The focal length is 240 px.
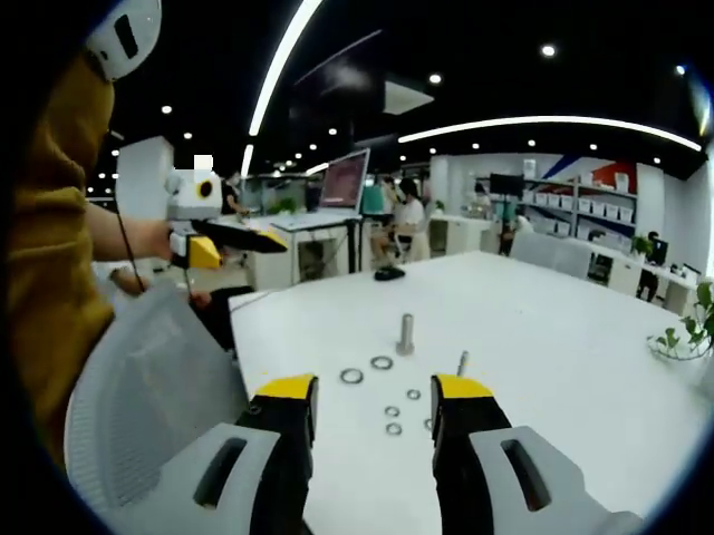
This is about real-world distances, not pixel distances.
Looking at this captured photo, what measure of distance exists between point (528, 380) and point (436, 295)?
36.2cm

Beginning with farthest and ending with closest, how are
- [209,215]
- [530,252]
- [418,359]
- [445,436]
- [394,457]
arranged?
[530,252]
[418,359]
[209,215]
[394,457]
[445,436]

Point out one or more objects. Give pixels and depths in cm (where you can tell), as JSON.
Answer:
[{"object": "large bolt", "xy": [404, 336], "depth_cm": 37.3}, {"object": "small bolt", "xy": [463, 361]}, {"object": "washers", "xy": [382, 361], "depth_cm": 36.0}]

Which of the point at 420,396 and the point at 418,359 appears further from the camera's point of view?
the point at 418,359

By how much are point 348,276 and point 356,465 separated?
2.022 feet

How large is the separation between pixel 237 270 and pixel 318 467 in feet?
11.997

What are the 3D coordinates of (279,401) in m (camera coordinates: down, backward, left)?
(0.052, -0.081, 0.034)

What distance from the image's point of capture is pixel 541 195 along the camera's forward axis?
11.695ft

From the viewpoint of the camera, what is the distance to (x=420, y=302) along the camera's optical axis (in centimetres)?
58.2

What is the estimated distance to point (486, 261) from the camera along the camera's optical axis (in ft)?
3.318

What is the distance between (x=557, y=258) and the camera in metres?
0.884

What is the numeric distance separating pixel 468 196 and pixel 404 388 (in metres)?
4.888

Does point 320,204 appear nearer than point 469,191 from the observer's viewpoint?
Yes

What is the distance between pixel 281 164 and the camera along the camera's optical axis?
179.55 inches

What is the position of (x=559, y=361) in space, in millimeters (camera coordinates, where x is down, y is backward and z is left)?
(165, -302, -359)

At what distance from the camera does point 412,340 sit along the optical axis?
41.9 cm

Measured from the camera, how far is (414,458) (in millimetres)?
189

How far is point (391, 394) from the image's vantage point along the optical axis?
0.291 meters
